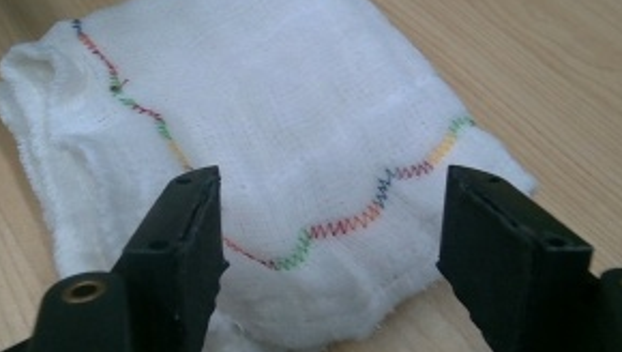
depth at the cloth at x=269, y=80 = 15.4 cm
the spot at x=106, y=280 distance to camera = 6.5 cm
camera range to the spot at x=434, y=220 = 13.7 cm
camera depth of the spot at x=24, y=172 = 15.9 cm
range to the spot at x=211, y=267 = 8.3 cm
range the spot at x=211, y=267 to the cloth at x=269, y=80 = 8.6 cm
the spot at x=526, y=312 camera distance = 7.1 cm
